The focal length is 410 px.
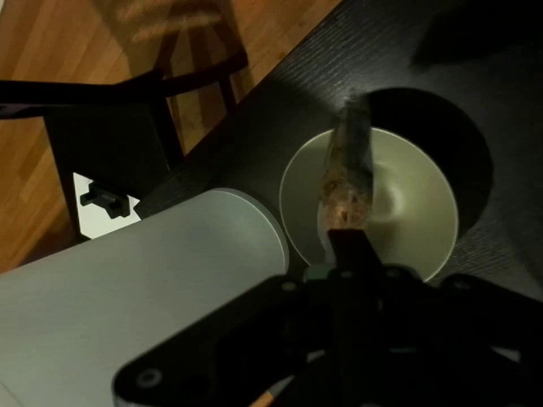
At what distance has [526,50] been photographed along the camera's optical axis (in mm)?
323

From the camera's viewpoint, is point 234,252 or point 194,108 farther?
point 194,108

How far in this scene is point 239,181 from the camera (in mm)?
523

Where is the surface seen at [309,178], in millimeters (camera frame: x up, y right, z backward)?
(26, 39, -427)

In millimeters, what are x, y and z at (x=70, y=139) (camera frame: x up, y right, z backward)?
(188, -589, -1223)

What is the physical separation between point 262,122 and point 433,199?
204 millimetres

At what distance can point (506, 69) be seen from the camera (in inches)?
13.16

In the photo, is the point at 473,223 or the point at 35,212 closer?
the point at 473,223

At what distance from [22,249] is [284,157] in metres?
2.910

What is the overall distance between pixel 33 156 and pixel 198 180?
211.9cm

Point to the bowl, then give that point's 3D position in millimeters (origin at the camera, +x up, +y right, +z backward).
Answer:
(418,225), at (-22, 142, -400)

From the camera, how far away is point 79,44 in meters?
1.781

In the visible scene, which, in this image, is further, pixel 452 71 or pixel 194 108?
pixel 194 108

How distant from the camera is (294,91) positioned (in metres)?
0.435

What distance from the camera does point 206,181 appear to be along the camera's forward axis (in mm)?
553

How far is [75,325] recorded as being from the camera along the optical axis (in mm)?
314

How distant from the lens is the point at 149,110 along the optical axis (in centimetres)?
102.5

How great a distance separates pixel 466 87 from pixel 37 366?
39.3 centimetres
